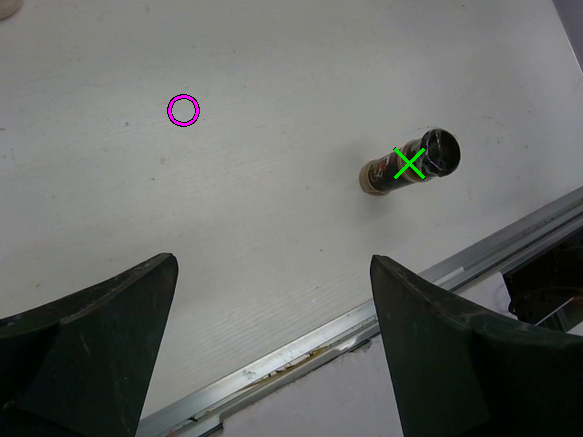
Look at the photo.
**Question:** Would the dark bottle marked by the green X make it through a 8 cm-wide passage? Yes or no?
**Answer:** Yes.

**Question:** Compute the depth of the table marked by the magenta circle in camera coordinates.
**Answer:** Around 33.9 cm.

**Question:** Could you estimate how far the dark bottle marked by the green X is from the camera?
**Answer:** Around 31.7 cm.

